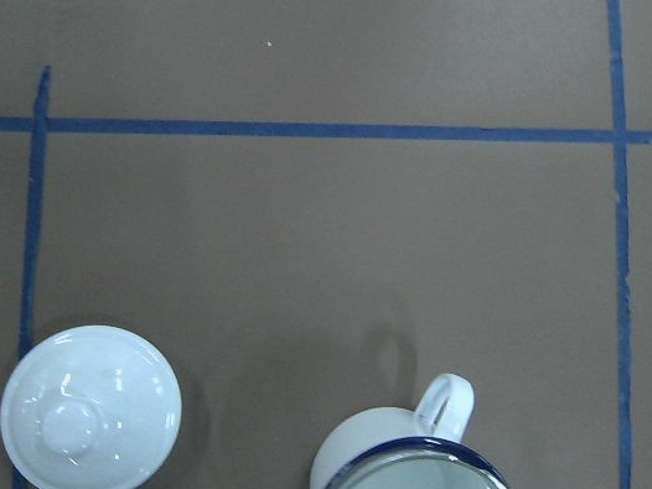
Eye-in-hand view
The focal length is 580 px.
Q: How far is the spot at pixel (600,431) from me, looking through this camera? Tell me briefly.
A: The camera is 396 mm from the spot at pixel (600,431).
Q: How far is the spot at pixel (451,323) from me, looking through this camera? Tell me briefly.
A: The camera is 392 mm from the spot at pixel (451,323).
Q: How far is the spot at pixel (70,396) from me, looking through this camera? Tell me briefly.
A: The camera is 356 mm from the spot at pixel (70,396).
Q: How far is the spot at pixel (585,92) from me, looking through this camera? Tell me briefly.
A: The camera is 406 mm from the spot at pixel (585,92).
